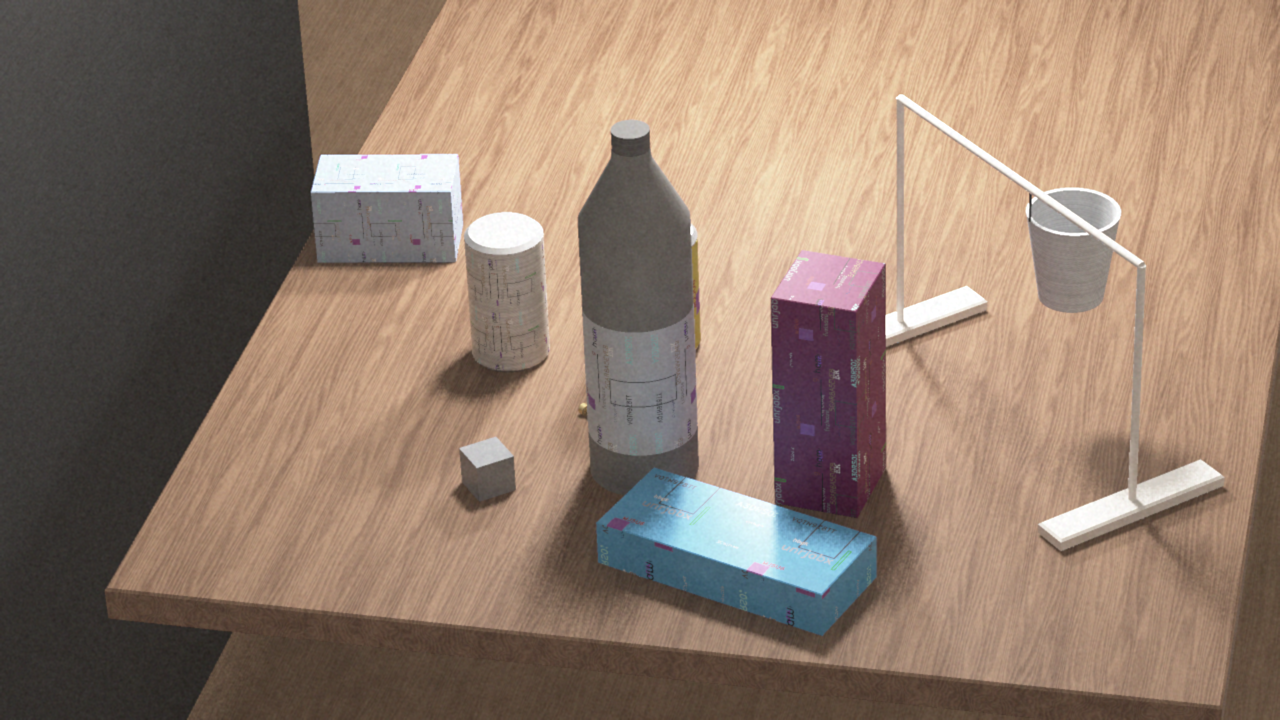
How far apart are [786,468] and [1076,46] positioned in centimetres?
81.9

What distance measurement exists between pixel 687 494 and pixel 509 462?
158mm

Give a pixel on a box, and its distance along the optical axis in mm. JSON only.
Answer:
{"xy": [387, 208], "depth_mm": 3318}

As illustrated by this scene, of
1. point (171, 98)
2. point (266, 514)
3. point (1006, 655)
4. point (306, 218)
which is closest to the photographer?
point (1006, 655)

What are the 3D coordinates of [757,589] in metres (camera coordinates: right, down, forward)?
(0.089, 0.174, 2.872)

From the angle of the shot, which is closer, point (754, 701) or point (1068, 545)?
point (1068, 545)

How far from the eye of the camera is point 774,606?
9.421 feet

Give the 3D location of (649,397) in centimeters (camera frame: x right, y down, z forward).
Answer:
(0.7, 2.9, 297.5)

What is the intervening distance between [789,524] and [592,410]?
0.198 meters

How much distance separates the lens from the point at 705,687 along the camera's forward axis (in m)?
4.118

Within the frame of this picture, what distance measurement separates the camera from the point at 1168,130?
137.71 inches

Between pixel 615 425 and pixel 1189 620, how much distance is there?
477 mm

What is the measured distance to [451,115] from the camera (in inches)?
140.64

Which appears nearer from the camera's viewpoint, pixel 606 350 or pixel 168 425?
pixel 606 350

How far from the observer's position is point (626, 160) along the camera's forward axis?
2.893 meters

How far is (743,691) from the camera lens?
4.109 metres

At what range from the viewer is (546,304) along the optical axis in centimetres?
318.0

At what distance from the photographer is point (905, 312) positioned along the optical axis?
3.224 metres
